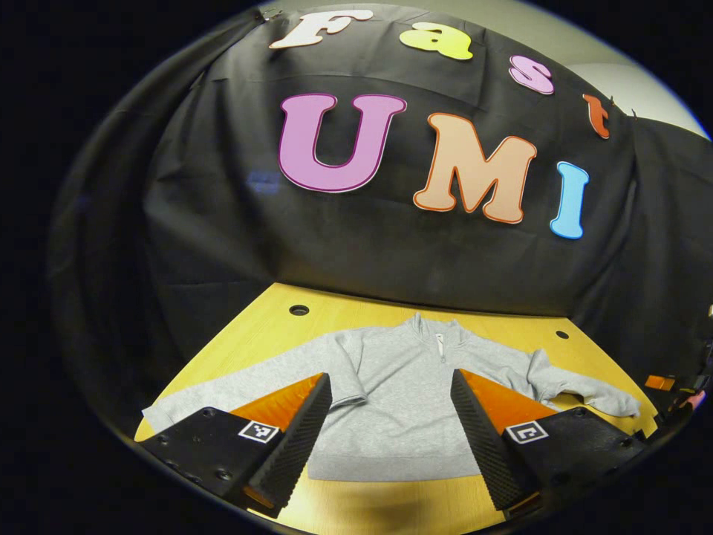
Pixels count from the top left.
Could you estimate how far point (285, 214) is from the camera? Tell me briefly.
Answer:
About 59 cm.
Answer this for the image: point (466, 235) closer to the camera than point (538, 381)? Yes or no?
Answer:
No.
Give the depth of point (336, 166) relative to the camera. Answer in a sentence.
Answer:
Its depth is about 52 cm.
What's the spatial distance between point (336, 166) and point (538, 381)? Tell me briefly.
Answer:
Roughly 72 cm in a straight line.
Depth estimate for point (356, 371), please. Tell me briefly.
Answer:
Around 39 cm.
Point (275, 374) — depth? Tell me briefly.
Answer:
Maybe 36 cm.
depth of point (559, 147)
Tell me briefly.
Answer:
About 40 cm.
